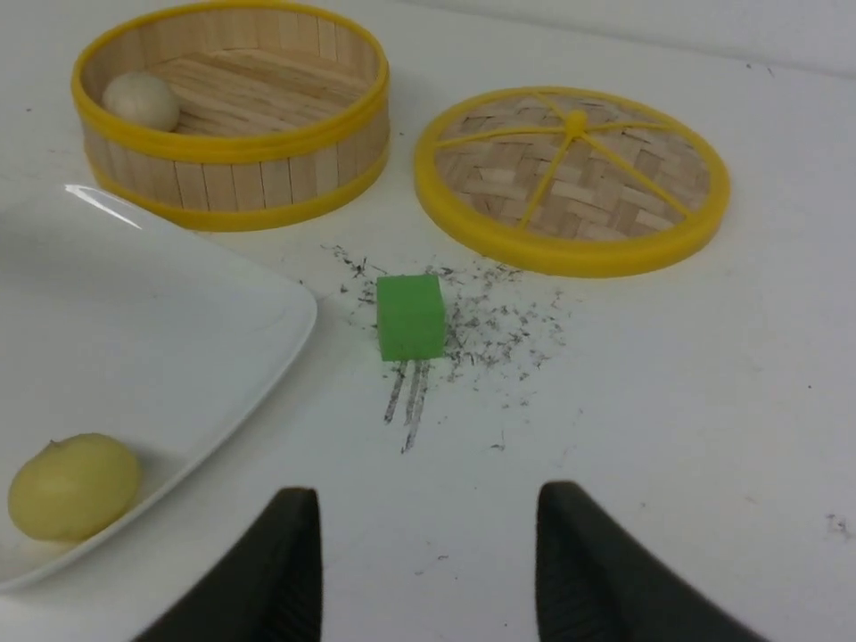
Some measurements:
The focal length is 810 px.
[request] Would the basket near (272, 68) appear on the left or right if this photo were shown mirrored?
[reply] right
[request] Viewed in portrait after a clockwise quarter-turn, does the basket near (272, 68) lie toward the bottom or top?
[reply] top
